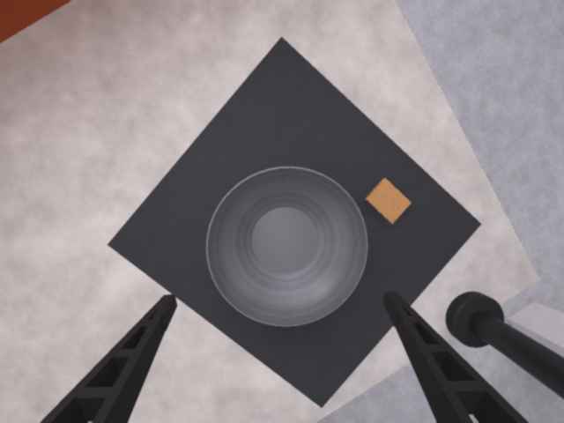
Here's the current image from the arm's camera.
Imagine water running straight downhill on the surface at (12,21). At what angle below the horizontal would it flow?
approx. 90°
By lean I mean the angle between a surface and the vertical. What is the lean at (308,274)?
approx. 60°
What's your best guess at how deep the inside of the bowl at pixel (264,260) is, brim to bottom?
approx. 56 mm
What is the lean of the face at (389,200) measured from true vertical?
approx. 90°
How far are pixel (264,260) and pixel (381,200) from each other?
approx. 206 mm
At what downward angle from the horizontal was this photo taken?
approx. 84°
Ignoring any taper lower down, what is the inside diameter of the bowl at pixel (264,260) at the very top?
approx. 217 mm
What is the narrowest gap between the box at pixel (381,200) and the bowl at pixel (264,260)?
approx. 52 mm
